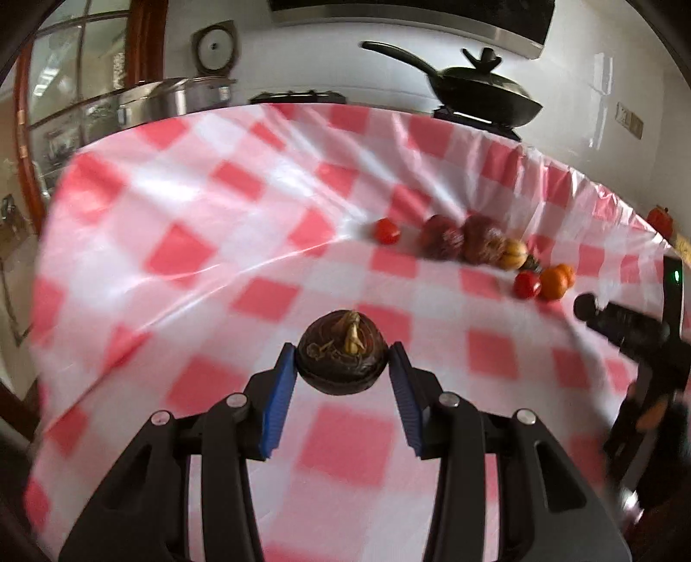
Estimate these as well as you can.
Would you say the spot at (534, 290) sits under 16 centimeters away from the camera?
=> no
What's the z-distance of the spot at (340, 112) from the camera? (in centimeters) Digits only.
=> 31.2
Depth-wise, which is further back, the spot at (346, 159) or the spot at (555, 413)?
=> spot at (346, 159)
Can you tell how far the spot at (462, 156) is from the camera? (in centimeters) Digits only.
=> 29.8
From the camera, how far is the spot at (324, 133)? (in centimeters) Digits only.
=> 33.4
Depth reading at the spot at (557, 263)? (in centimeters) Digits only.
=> 32.4
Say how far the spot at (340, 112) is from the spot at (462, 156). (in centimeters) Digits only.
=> 17.6
